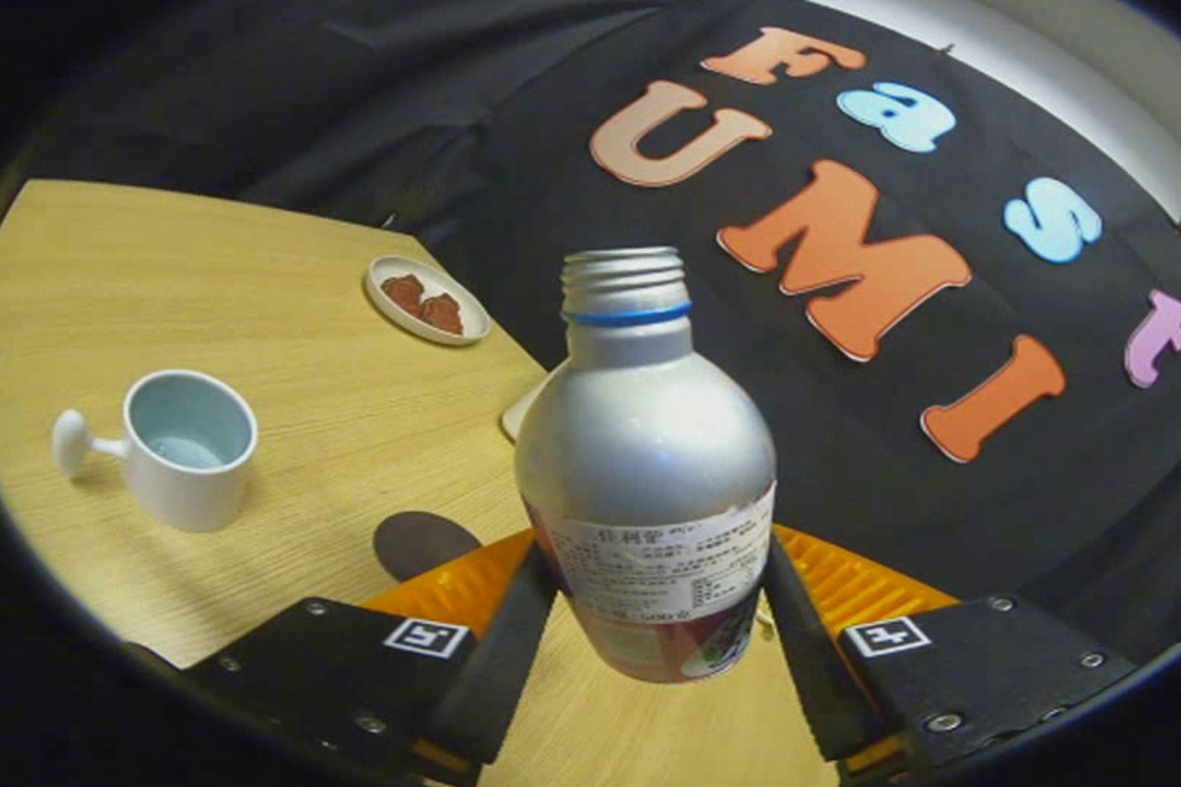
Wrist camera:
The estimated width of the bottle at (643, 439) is 6.1 centimetres.
